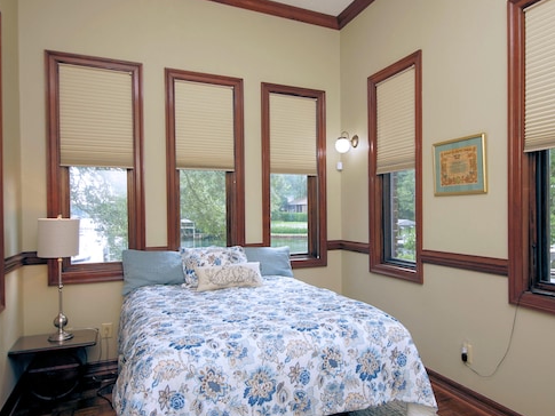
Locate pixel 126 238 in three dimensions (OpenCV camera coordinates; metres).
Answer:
(-1.29, 0.26, 3.65)

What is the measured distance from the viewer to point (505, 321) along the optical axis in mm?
2434

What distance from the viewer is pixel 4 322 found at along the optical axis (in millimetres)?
2776

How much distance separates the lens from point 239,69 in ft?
13.2

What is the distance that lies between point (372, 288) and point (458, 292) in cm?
113

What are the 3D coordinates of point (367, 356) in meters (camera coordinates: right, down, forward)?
(0.48, 0.78, 2.11)

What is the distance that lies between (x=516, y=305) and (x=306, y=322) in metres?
1.30

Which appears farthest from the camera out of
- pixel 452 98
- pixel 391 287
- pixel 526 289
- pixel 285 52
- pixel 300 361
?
pixel 285 52

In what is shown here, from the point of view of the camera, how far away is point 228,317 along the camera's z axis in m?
2.33

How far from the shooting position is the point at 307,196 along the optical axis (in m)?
4.37

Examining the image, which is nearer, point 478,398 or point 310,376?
point 310,376

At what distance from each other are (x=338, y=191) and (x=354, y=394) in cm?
261

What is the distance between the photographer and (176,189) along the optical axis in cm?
376

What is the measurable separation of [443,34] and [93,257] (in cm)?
328

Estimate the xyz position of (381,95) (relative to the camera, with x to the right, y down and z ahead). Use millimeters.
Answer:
(960, -1034, 3715)

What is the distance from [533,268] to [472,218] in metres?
0.50

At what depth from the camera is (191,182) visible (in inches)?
153

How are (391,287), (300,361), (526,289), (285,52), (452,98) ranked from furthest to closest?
(285,52) > (391,287) > (452,98) > (526,289) > (300,361)

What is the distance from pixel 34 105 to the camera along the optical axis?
3.37 metres

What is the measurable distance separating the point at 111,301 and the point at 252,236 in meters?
1.33

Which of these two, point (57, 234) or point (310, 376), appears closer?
point (310, 376)

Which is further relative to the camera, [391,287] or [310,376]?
[391,287]

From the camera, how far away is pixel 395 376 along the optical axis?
2155 mm
